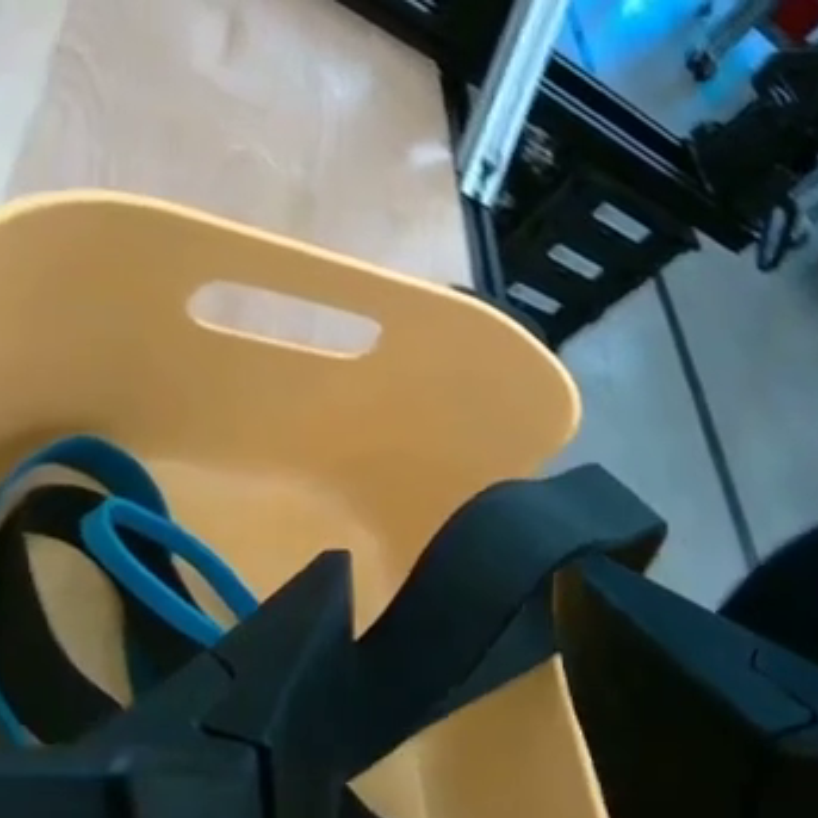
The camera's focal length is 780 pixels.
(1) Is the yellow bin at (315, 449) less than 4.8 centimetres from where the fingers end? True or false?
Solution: false
